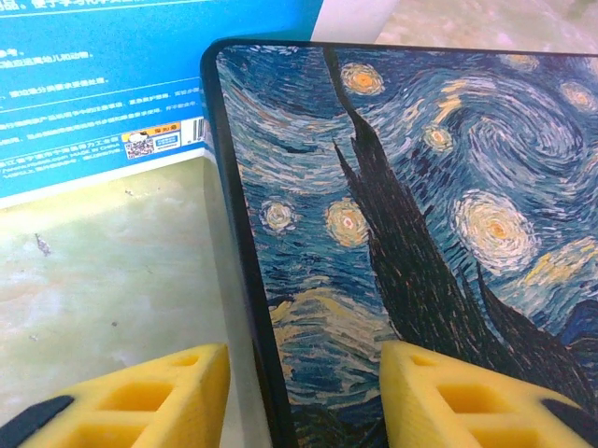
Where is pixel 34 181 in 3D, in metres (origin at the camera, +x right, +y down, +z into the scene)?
(-0.112, -0.018, 0.154)

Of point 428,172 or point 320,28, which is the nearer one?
point 428,172

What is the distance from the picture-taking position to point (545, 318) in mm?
113

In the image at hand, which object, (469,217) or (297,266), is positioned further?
(469,217)

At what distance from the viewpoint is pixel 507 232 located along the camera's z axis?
0.408 ft

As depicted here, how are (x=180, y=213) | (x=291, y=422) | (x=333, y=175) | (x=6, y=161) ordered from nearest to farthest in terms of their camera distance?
1. (x=291, y=422)
2. (x=333, y=175)
3. (x=6, y=161)
4. (x=180, y=213)

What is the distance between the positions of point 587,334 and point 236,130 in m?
0.128

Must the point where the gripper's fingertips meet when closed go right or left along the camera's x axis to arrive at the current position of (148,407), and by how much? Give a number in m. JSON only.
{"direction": "left", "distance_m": 0.031}

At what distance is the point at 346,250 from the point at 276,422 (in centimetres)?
4.8

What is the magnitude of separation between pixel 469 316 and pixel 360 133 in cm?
6.9

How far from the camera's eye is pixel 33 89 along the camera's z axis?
115 millimetres

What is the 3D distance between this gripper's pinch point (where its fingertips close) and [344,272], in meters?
0.022

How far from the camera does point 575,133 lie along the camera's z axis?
0.517 ft

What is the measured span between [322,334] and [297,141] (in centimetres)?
6.2

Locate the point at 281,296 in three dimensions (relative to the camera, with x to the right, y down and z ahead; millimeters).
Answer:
(-5, 19, 96)

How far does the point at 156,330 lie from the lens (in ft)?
0.537

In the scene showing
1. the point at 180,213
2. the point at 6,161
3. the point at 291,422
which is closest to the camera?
the point at 291,422

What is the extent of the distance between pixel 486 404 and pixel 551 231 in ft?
0.282

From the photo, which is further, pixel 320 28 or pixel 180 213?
pixel 180 213

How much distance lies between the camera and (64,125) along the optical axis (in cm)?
13.4

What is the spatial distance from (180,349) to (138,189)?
0.085 metres

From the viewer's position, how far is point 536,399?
0.063m

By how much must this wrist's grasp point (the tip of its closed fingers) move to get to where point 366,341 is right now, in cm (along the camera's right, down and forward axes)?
(1.7, 0.1, 0.1)

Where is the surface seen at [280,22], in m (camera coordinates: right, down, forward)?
(-0.007, -0.076, 0.138)

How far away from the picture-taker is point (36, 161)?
0.474 ft

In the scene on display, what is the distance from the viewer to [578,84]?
0.176m

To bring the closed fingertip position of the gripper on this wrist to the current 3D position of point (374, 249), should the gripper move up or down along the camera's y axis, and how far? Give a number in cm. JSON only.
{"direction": "up", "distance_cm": 2.2}
